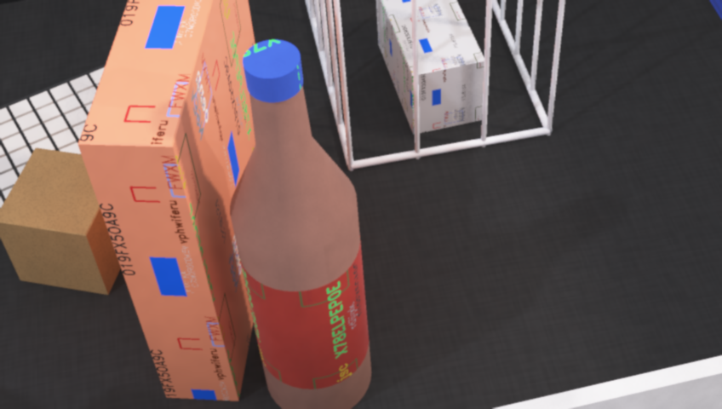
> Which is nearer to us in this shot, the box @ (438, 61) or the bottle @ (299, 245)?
bottle
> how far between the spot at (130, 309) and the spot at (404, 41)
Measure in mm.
313
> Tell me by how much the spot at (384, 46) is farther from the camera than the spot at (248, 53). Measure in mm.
422
